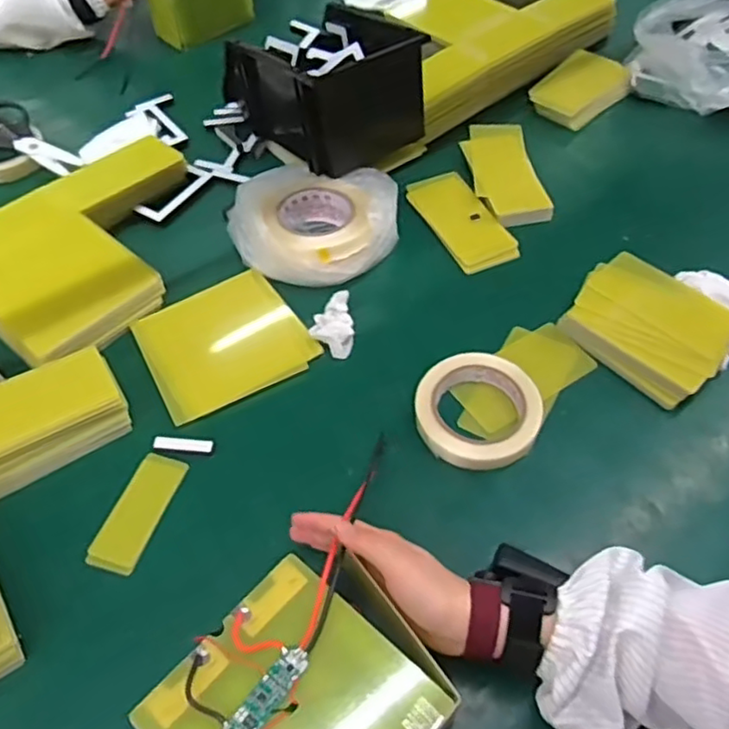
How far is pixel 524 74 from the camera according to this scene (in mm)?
858

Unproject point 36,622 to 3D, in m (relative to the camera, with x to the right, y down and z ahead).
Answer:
(-0.250, 0.197, 0.490)

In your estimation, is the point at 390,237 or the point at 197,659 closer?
the point at 197,659

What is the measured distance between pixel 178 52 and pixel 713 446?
2.962 feet

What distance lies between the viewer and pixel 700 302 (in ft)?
2.043

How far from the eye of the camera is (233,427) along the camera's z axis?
57.8 cm

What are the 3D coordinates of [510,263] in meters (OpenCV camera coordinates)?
(0.161, -0.111, 0.704)

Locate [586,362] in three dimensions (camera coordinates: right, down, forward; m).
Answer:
(0.217, -0.002, 0.621)

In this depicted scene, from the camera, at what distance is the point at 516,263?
70.2 centimetres

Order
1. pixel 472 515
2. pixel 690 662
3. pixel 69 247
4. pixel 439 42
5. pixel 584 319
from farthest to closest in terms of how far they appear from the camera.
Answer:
pixel 439 42, pixel 69 247, pixel 584 319, pixel 472 515, pixel 690 662

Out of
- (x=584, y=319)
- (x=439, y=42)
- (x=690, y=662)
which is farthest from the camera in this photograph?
(x=439, y=42)

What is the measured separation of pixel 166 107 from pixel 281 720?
78.0 centimetres

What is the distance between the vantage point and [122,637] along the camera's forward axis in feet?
1.586

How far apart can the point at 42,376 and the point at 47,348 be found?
0.167 feet

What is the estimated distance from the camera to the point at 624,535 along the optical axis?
512mm

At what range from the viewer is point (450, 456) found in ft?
1.811

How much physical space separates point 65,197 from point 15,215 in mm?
53

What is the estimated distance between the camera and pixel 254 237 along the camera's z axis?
2.217 ft

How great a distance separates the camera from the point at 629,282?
0.637 meters

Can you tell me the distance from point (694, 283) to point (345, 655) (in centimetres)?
49.7

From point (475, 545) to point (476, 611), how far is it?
0.330 feet

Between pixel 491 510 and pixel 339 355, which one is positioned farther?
pixel 339 355

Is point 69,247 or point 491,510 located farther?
point 69,247
